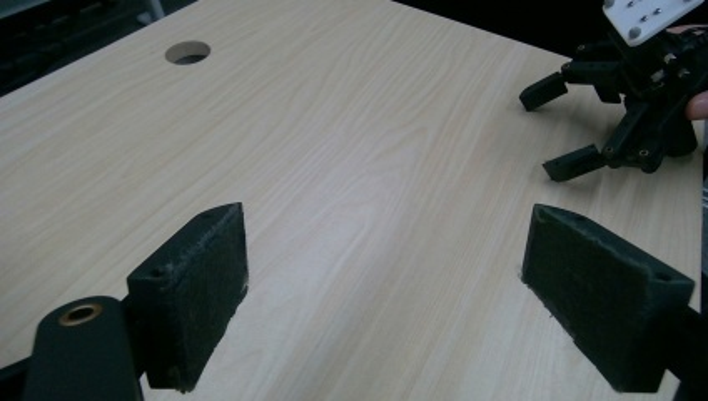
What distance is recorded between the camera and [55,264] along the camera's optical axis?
0.25m

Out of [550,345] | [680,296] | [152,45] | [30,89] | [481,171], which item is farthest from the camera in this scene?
[152,45]

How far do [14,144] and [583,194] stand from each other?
495 mm

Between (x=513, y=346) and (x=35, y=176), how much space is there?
385 mm

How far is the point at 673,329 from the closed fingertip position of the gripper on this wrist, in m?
0.07

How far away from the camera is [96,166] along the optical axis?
303 millimetres

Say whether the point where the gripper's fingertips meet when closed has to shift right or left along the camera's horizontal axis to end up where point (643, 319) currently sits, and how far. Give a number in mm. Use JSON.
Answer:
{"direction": "right", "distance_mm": 42}

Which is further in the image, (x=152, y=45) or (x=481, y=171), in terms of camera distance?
(x=152, y=45)

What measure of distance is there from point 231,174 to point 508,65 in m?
0.34

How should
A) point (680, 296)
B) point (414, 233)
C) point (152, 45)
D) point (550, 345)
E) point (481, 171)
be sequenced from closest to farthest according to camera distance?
point (680, 296), point (550, 345), point (414, 233), point (481, 171), point (152, 45)

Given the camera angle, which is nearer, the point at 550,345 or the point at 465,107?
the point at 550,345

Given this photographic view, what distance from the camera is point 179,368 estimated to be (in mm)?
66

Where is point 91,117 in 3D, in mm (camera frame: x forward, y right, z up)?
(337, -247, 78)

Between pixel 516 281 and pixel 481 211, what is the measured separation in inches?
2.45

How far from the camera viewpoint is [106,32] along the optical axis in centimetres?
163.4

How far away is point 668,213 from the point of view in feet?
0.99

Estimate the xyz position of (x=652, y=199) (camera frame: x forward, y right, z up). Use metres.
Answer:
(0.310, 0.257, 0.001)

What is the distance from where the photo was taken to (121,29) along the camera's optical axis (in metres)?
1.66

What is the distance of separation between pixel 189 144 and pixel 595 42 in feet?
1.25

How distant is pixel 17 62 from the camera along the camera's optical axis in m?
1.45

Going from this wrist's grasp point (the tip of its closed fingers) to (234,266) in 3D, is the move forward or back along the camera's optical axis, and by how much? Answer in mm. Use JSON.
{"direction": "back", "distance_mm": 26}

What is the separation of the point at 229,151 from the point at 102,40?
1.75 m

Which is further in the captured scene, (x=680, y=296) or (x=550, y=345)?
(x=550, y=345)

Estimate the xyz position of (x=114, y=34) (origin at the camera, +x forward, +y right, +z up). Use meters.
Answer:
(1.632, -1.089, 0.756)

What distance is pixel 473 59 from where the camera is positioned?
0.43m

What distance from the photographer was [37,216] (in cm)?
27.1

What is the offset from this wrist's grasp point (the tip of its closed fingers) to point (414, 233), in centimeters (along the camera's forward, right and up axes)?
(16.5, 3.7, -1.7)
